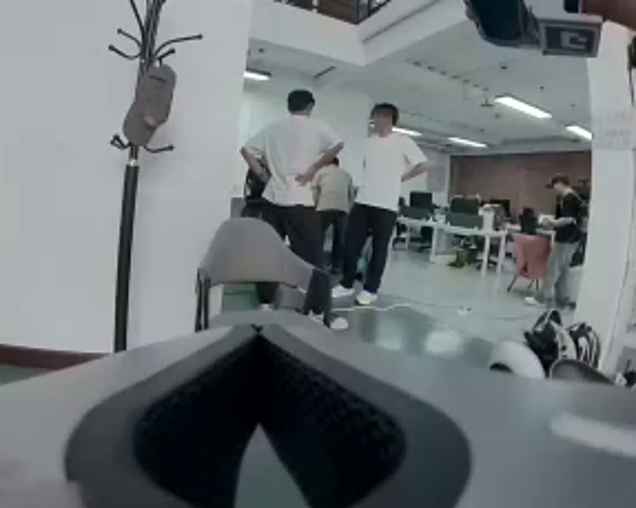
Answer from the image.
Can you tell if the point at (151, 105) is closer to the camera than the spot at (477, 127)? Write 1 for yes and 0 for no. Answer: 1
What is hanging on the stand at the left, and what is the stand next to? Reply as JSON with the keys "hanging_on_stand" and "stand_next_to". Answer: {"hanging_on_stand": "a cap", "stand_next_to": "a white wall"}
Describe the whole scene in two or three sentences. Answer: The view looks across a grey surface, with the dark jaws of a gripper in front, towards an open office with white walls and ceiling lights. Two people in white T-shirts and dark trousers stand near a grey chair, with another person behind them and one more by the desks on the right. A black coat stand with a cap hanging on it is on the left.
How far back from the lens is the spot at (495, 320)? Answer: 3.52 m
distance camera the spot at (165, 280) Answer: 1.40 m
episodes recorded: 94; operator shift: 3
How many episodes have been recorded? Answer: 94 episodes
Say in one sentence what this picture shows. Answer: It shows a bright office with several people standing in it, seen from a low camera with dark gripper jaws at the bottom of the view.
